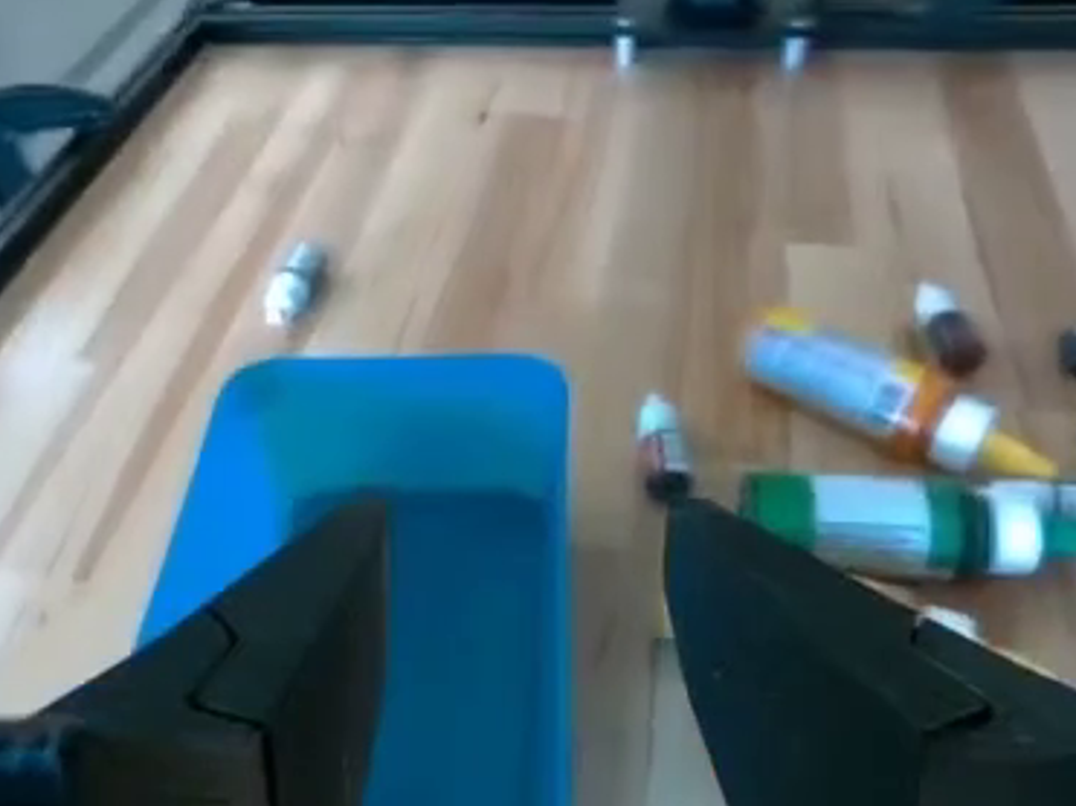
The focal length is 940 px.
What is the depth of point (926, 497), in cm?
31.7
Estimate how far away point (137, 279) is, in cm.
50.2
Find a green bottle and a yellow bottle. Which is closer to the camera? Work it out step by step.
Green bottle: pixel (909, 529), depth ≈ 31.3 cm
Yellow bottle: pixel (871, 389), depth ≈ 36.3 cm
Comparison: 31.3 < 36.3
Closer: green bottle
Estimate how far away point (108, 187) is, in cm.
57.2
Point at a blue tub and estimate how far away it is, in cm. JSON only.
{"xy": [433, 430], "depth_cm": 36.1}
